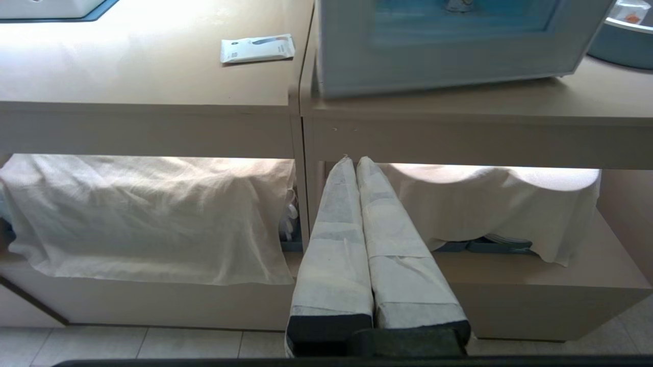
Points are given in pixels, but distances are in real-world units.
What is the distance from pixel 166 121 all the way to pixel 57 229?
599 mm

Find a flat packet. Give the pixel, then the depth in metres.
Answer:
(257,48), 0.559 metres

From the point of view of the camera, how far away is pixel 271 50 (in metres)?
0.55

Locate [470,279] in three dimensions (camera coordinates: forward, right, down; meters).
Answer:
(0.816, 0.353, 0.228)

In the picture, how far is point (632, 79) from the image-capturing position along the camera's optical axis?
508 millimetres

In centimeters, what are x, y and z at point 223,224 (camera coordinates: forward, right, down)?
(78.1, -24.4, 8.8)

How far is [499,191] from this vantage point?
0.72 metres

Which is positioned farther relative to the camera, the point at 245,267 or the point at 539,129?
the point at 245,267

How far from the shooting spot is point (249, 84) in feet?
1.60

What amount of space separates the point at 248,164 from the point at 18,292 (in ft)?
2.52

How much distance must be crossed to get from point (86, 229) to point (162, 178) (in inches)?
9.71

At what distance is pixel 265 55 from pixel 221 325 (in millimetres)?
873

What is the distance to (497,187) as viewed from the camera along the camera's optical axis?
28.47 inches

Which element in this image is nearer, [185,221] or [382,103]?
[382,103]

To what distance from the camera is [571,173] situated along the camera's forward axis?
711mm

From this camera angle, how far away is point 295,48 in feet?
1.82

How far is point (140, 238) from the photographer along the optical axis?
0.82 meters

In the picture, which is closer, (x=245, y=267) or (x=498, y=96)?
(x=498, y=96)
